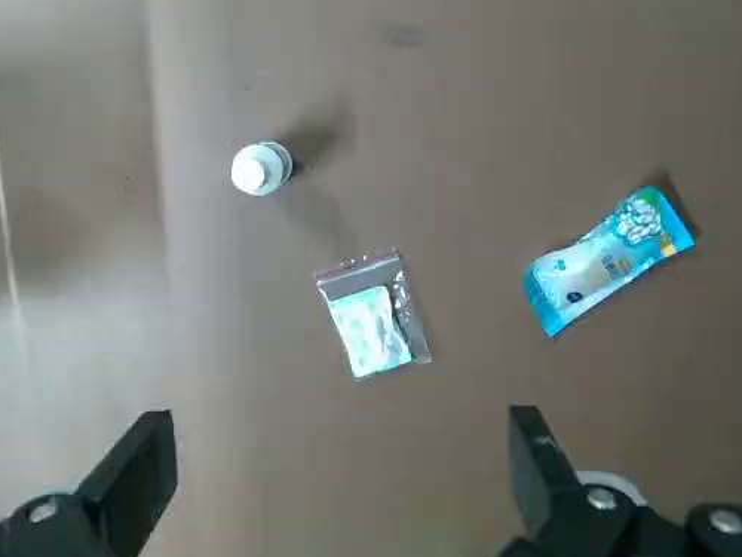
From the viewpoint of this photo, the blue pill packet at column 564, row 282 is 59.1 cm away.
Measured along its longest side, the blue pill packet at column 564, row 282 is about 17.1 cm.
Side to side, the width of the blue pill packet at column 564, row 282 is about 6.6 cm.
